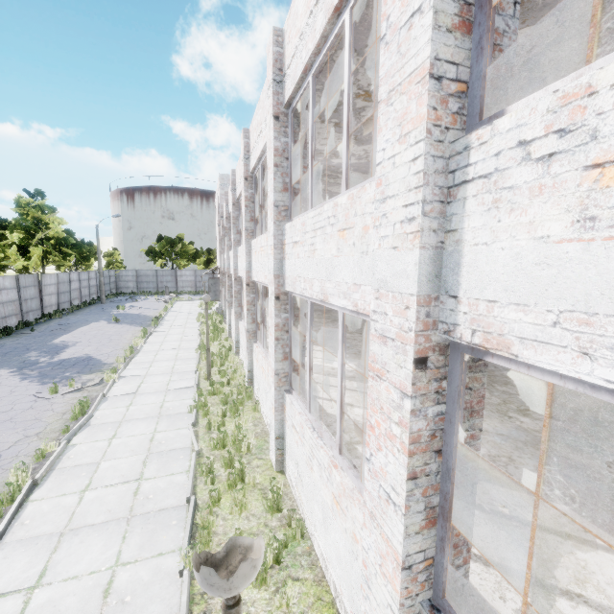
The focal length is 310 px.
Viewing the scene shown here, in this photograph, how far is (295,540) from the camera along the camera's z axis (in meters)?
5.16

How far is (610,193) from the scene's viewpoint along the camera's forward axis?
124 centimetres

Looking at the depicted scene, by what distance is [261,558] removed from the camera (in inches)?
54.2

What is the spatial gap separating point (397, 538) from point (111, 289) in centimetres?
5212

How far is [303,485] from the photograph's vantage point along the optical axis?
5.51 m

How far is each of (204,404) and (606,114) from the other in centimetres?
1045

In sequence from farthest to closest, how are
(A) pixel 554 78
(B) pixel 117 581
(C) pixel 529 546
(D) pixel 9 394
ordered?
(D) pixel 9 394
(A) pixel 554 78
(B) pixel 117 581
(C) pixel 529 546

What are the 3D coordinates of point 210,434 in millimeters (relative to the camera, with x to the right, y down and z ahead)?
(-2640, 3481, 8406)

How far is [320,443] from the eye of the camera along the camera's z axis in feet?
15.4

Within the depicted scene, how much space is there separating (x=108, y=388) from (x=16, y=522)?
616 cm

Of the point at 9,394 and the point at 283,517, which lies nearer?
the point at 283,517

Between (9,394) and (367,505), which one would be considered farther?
(9,394)

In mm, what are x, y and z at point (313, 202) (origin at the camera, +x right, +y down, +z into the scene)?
(102, -1697, 5004)

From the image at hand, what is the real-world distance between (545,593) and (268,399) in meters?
6.37

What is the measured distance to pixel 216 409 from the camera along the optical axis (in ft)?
32.4

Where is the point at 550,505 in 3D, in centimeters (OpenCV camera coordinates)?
(351, 286, 443)

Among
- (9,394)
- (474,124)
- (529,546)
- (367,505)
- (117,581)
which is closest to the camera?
(474,124)

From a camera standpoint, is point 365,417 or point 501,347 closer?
point 501,347

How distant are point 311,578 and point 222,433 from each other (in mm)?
3891

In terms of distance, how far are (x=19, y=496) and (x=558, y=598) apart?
861 cm

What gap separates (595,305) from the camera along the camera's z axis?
4.27 ft

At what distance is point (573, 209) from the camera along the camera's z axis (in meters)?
1.37

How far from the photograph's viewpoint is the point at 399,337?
229 centimetres
